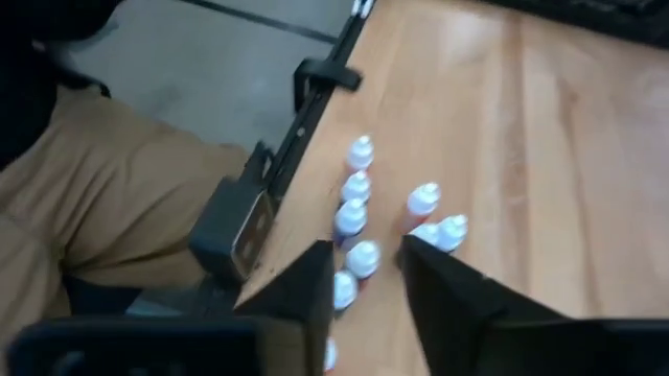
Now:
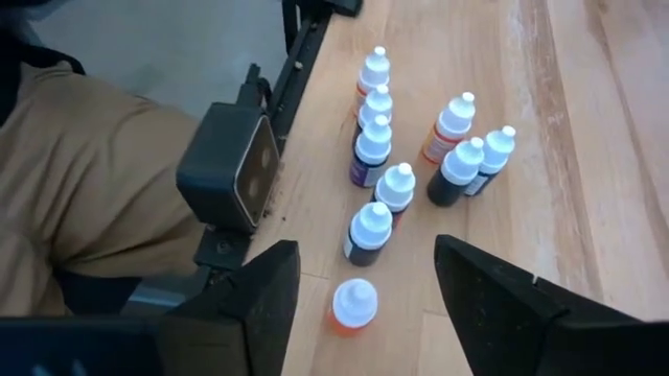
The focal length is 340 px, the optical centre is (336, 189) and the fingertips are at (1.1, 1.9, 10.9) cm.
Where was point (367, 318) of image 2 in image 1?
[329, 366]
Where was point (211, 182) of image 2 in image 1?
[215, 247]
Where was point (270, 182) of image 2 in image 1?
[263, 240]
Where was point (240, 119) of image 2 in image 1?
[243, 196]
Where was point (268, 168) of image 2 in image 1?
[262, 229]
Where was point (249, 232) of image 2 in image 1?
[241, 282]
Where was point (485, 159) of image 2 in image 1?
[439, 241]
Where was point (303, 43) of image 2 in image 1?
[307, 111]
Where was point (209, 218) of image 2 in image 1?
[210, 269]
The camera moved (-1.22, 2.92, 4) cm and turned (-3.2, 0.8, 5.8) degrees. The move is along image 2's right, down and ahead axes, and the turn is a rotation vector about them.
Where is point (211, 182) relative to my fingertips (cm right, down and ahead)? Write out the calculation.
Match in image 1: (215, 247)
Lens distortion: small
Corrected for the turn = (215, 247) rotated by (3.2, -0.8, -5.8) degrees = (216, 240)
Shift in y = 240 - 182 = 58 px
Pixels from centre = 240 - 189 = 51 px
Depth = (focal length * move down - pixels from centre * move ahead) / shift = (340 * 2.92 - 51 * 4) / 58 = (992.8 - 204) / 58 = 788.8 / 58 = 13.6 cm
Right of the camera = (x - centre x) * depth / focal length = (211 - 336) * 13.6 / 340 = -5.0 cm
Down from the camera = (y - centre y) * depth / focal length = (182 - 189) * 13.6 / 340 = -0.3 cm
From the fingertips = (right, down, depth) - fingertips = (-5.0, -0.3, 13.6) - (1.1, 1.9, 10.9) = (-6.1, -2.2, 2.7) cm
Between the fingers? no
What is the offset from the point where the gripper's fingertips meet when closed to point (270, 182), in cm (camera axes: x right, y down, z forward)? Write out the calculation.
Match in image 1: (263, 240)
Lens distortion: small
Corrected for the turn = (263, 240) rotated by (3.2, -0.8, -5.8) degrees = (263, 228)
Shift in y = 228 - 182 = 46 px
Pixels from centre = 228 - 189 = 39 px
Depth = (focal length * move down - pixels from centre * move ahead) / shift = (340 * 2.92 - 39 * 4) / 46 = (992.8 - 156) / 46 = 836.8 / 46 = 18.2 cm
Right of the camera = (x - centre x) * depth / focal length = (270 - 336) * 18.2 / 340 = -3.5 cm
Down from the camera = (y - centre y) * depth / focal length = (182 - 189) * 18.2 / 340 = -0.4 cm
From the fingertips = (right, down, depth) - fingertips = (-3.5, -0.4, 18.2) - (1.1, 1.9, 10.9) = (-4.6, -2.3, 7.3) cm
Between the fingers? no
